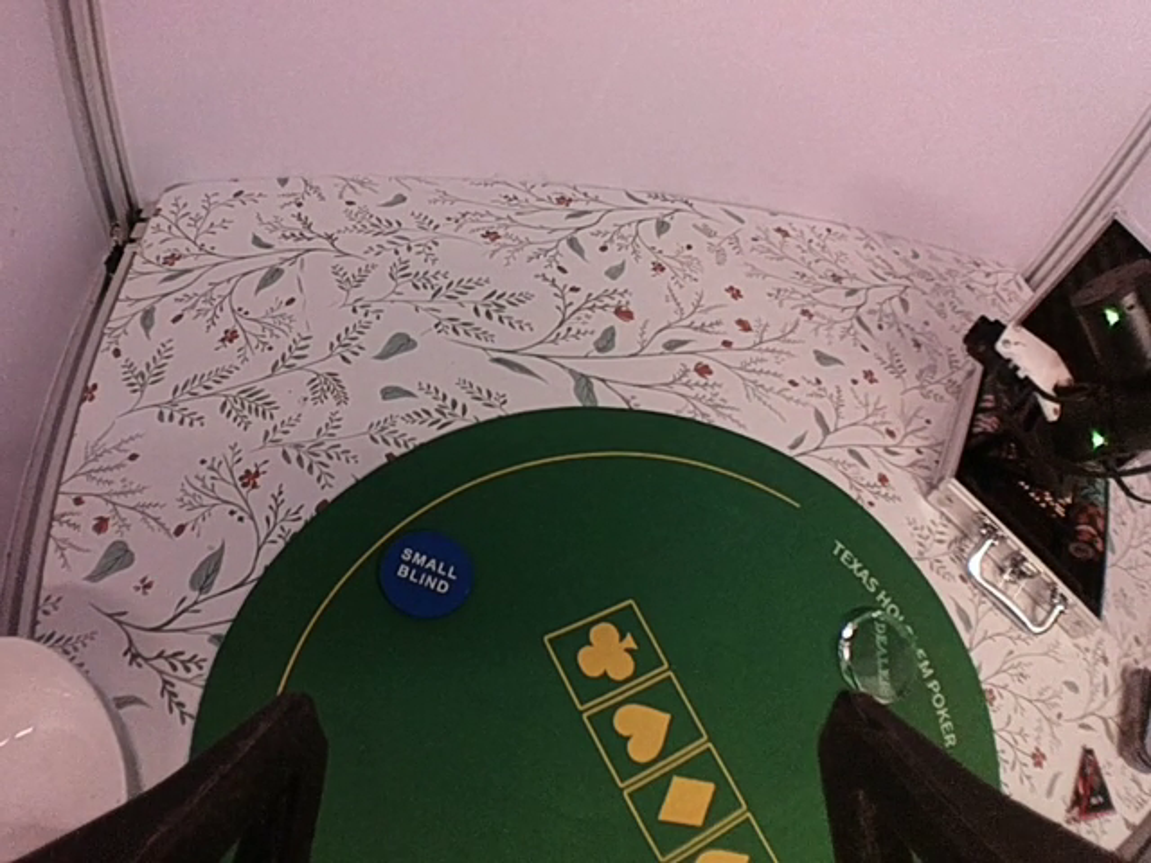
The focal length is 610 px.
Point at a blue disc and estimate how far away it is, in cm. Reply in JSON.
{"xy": [425, 567], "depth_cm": 30.8}
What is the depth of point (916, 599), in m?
0.37
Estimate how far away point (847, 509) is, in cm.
40.0
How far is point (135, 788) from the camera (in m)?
0.17
